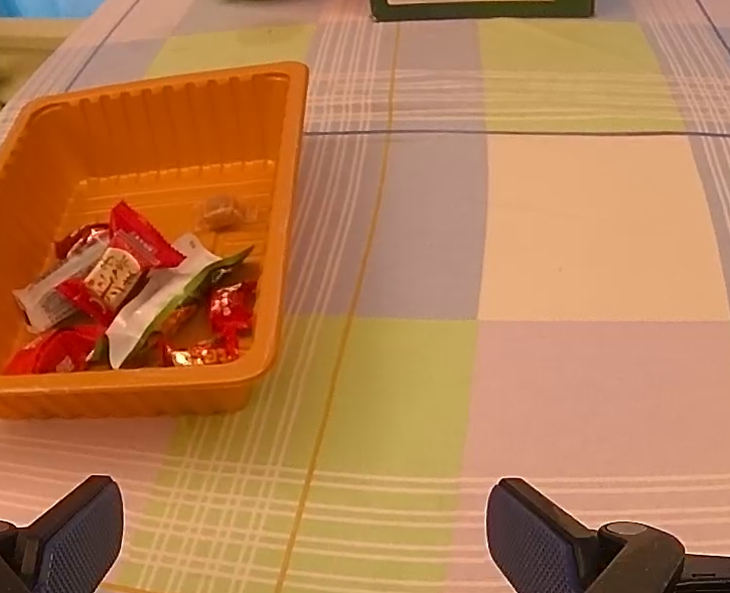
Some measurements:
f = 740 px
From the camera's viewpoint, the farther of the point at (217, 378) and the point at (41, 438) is the point at (41, 438).
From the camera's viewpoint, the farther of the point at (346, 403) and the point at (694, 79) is the point at (694, 79).
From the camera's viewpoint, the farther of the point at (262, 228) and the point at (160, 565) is the point at (262, 228).
